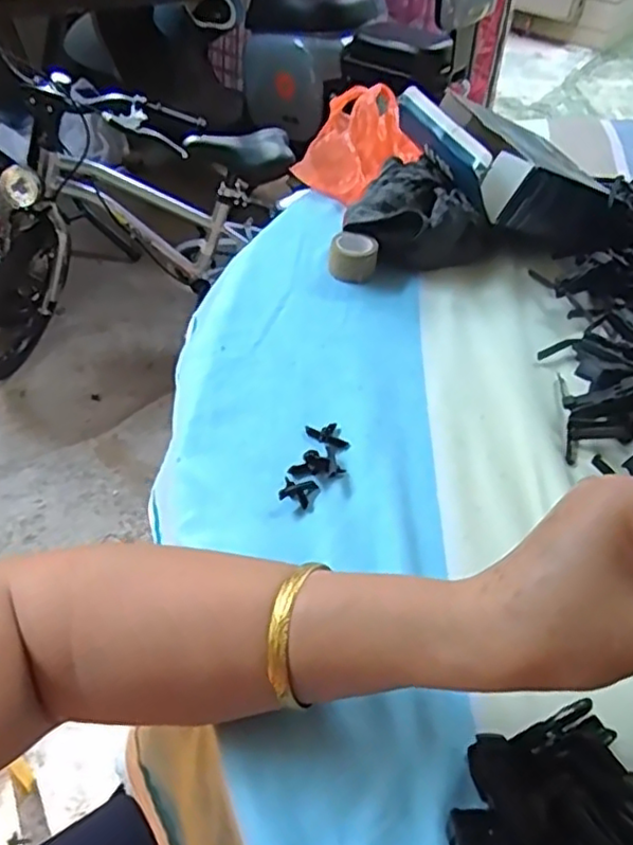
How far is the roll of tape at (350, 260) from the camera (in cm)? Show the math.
Opposite edges: (352, 232), (352, 283)
Actual span ≈ 4.0 cm
Apparent span = 283 - 232 = 51 px
Focal length ≈ 670 px
Depth = focal length · actual span / apparent span = 670 · 4.0 / 51 = 52.5 cm
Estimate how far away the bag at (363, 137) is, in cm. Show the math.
Opposite edges: (290, 171), (397, 99)
Actual span ≈ 12.3 cm
Apparent span = √((397 - 290)² + (171 - 99)²) = 129 px
Depth = focal length · actual span / apparent span = 670 · 12.3 / 129 = 63.9 cm
